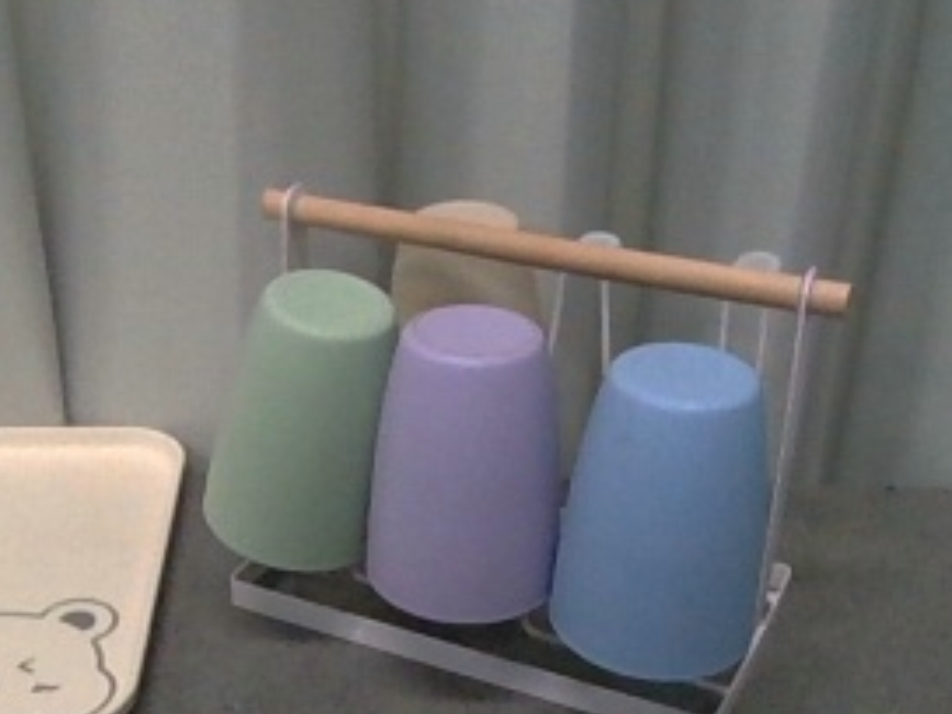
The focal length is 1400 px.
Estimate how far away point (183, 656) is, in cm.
62.4
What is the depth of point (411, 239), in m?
0.590
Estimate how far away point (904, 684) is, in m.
0.601
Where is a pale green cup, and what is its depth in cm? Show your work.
Pixel: (288, 481)
Edge pixels: (276, 568), (322, 271)
Span in pixels = √((322 − 276)² + (568 − 271)²) = 301 px
True span ≈ 12.3 cm
Distance = focal length × true span ÷ span in pixels = 1400 × 12.3 ÷ 301 = 57.2 cm
